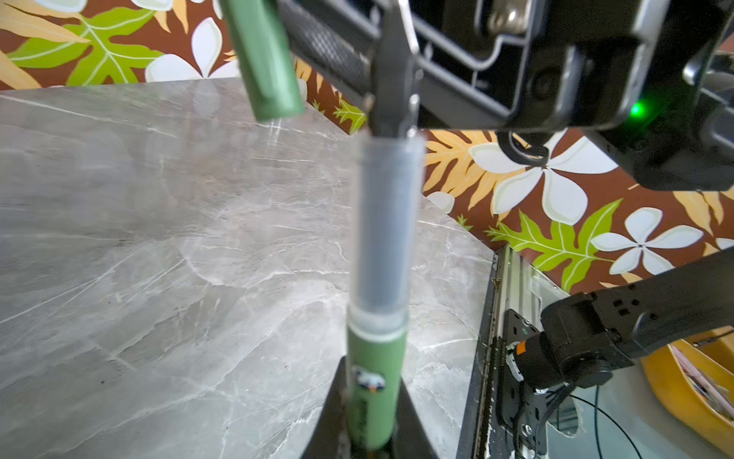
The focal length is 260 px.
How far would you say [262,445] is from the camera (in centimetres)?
22.9

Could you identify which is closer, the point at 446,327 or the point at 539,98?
the point at 539,98

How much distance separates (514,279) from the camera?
1.857ft

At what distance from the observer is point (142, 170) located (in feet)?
1.14

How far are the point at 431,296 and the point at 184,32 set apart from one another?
0.63 meters

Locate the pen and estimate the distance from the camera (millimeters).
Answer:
(375, 389), 54 millimeters

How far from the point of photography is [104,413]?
0.20 meters

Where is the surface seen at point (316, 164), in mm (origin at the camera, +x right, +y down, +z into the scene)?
(-99, -117, 522)

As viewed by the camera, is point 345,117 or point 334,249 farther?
point 345,117

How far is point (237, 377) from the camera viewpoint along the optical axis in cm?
25.2

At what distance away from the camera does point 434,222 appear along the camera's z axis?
573mm

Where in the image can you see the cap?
(264, 60)

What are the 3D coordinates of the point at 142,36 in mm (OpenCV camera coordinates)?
(-369, -294, 425)

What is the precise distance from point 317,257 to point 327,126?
37.1 centimetres

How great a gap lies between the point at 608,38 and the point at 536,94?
0.02 m

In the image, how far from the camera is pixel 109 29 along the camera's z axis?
38.8 cm

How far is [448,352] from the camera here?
376 millimetres

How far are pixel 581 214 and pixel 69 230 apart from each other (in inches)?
31.80

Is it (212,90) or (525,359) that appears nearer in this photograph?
(525,359)
